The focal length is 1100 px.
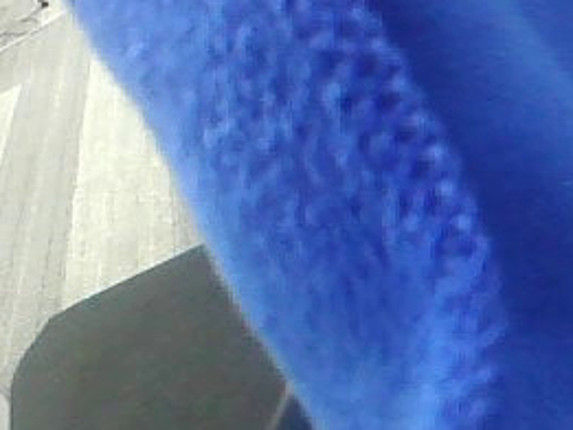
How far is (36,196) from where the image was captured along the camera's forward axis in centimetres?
247.7

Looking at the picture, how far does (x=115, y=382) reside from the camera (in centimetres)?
53.7

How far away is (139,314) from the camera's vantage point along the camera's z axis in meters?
0.570

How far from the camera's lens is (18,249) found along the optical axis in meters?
2.329

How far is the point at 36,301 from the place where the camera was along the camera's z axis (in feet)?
7.004

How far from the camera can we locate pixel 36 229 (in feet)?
7.747
